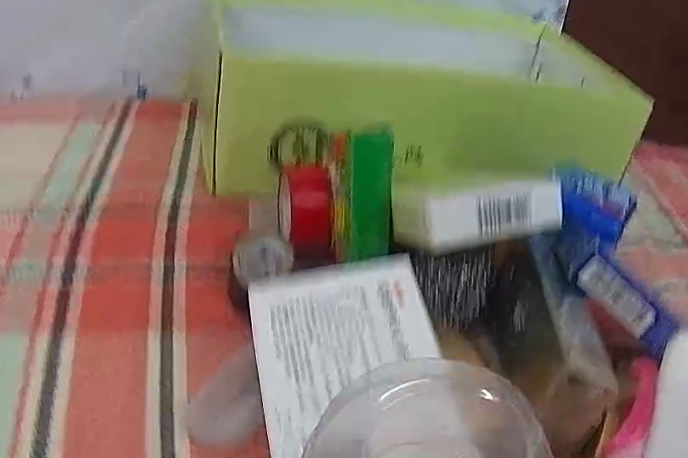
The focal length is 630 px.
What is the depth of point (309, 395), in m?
0.217
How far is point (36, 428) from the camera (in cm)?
21.1
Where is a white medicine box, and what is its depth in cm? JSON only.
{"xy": [341, 341], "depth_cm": 23.1}
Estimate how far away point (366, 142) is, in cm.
27.0
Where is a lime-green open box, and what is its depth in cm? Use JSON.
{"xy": [408, 111], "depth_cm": 33.6}
